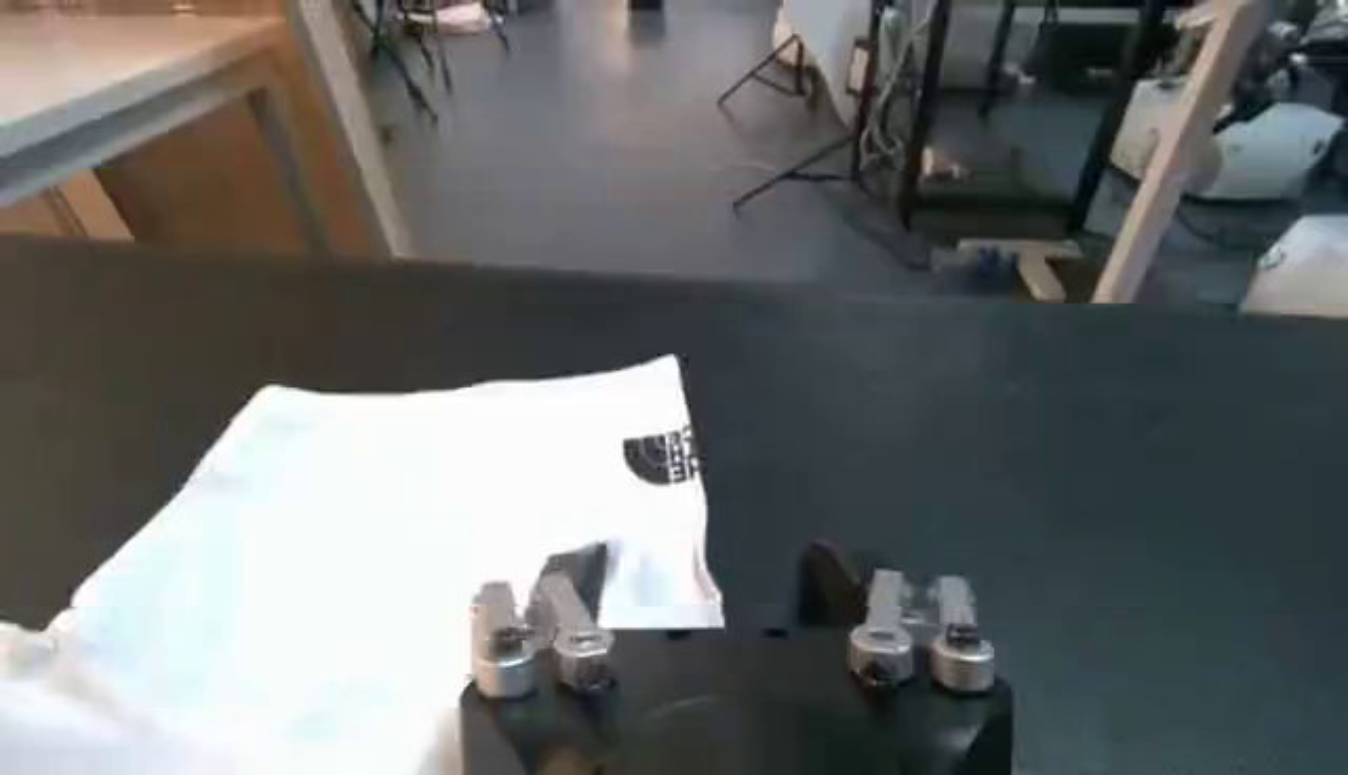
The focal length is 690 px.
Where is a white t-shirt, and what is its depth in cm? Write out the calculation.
Location: (361, 548)
Endpoints: (70, 600), (704, 553)
Span in the image = √((704 − 70)² + (600 − 553)²) = 636 px
Real span ≈ 20.2 cm
Distance from the camera = focal length × real span ÷ span in the image = 690 × 20.2 ÷ 636 = 21.9 cm
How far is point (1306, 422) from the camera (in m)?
0.265
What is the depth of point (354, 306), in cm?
34.7
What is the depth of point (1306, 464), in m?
0.250
